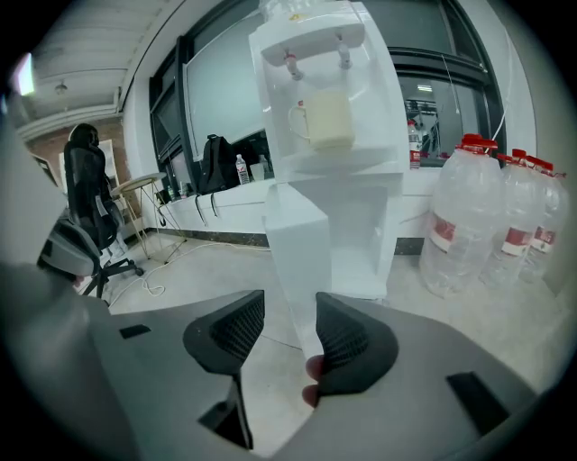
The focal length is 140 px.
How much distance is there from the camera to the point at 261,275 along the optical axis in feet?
1.978

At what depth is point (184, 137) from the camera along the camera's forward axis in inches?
42.74

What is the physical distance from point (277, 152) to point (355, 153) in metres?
0.171

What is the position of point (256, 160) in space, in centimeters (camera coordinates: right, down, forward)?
(-29.6, -57.1, 110.6)

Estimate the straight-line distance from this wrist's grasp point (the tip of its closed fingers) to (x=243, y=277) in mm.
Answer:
578

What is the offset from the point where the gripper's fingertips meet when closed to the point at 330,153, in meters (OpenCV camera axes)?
(0.080, -0.186, 0.121)

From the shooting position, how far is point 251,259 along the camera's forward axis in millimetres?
735

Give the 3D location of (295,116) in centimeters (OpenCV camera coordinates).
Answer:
(1.1, -25.3, 26.6)

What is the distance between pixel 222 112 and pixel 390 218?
1.440 meters

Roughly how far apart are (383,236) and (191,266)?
1025mm

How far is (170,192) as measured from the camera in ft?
5.165

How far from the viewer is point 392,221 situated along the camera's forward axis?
30.0 cm

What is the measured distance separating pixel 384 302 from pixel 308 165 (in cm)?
47.2

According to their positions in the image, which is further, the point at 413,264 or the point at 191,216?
the point at 191,216

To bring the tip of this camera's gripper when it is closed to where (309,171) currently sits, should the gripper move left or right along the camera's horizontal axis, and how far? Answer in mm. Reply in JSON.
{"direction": "right", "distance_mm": 48}

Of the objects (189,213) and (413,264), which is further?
(189,213)

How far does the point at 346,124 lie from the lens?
0.180m

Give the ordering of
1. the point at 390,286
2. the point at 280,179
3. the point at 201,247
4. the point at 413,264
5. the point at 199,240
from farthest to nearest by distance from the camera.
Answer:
the point at 199,240
the point at 201,247
the point at 413,264
the point at 390,286
the point at 280,179

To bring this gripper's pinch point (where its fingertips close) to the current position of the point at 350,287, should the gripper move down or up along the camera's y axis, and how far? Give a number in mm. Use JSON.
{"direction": "down", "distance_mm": 153}

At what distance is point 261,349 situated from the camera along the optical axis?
30.3cm

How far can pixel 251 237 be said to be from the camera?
0.848 m

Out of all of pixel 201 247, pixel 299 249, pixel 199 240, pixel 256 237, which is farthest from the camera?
pixel 199 240

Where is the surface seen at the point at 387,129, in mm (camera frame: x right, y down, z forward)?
(190, -191, 201)

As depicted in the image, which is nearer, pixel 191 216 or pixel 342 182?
pixel 342 182

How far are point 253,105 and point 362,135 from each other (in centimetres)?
102.9

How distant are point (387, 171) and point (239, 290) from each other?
0.643 m

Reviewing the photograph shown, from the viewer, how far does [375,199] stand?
0.301 metres
